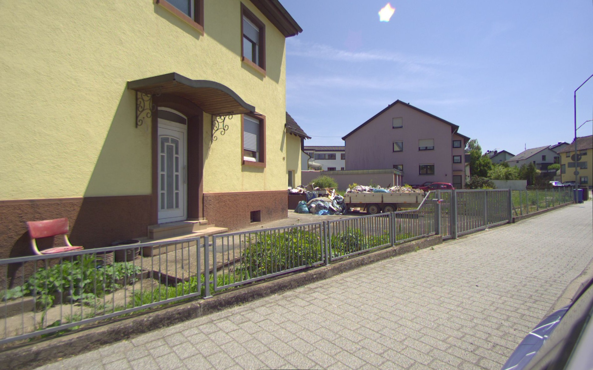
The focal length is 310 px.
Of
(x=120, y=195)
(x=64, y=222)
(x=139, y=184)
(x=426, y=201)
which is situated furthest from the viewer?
(x=426, y=201)

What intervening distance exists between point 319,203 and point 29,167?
11756mm

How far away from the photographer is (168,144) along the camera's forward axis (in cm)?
647

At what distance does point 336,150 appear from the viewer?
2803 inches

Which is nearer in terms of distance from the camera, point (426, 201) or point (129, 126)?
point (129, 126)

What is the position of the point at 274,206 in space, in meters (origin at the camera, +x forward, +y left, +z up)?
(10.09, 0.60, -0.79)

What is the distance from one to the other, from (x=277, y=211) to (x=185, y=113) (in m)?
4.58

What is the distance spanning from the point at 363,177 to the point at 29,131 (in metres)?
28.0

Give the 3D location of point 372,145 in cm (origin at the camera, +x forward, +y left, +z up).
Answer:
(3923, -1019, 439)

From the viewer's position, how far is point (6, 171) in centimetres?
380

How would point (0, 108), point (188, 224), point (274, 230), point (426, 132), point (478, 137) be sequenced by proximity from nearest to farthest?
point (0, 108), point (188, 224), point (274, 230), point (426, 132), point (478, 137)

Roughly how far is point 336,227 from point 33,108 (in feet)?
24.6

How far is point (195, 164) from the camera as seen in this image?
6.91 metres

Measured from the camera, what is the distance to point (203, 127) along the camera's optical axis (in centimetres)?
699

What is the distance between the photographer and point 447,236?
302 inches

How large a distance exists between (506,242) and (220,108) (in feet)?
24.5

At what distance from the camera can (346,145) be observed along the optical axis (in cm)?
4064

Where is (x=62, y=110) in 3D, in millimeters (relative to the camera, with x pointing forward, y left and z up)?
(4367, 3283, 971)

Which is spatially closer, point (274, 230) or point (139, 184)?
point (139, 184)

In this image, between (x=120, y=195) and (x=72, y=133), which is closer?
(x=72, y=133)

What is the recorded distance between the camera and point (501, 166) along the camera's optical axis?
52998mm

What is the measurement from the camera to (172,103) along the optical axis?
632 centimetres

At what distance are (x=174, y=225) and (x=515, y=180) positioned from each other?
59.7 meters
